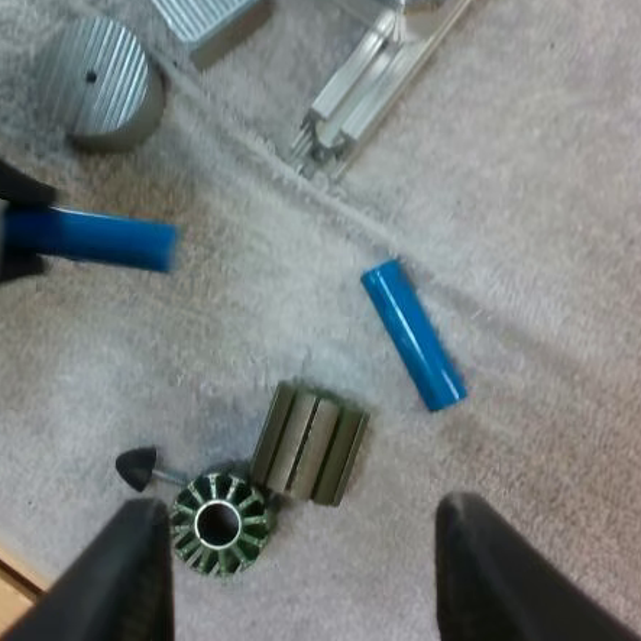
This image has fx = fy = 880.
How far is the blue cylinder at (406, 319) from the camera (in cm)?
35.8
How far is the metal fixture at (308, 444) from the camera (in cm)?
34.8
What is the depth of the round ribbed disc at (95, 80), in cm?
36.1
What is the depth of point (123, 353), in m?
0.39
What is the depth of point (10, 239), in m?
0.31
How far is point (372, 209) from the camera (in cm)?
37.9
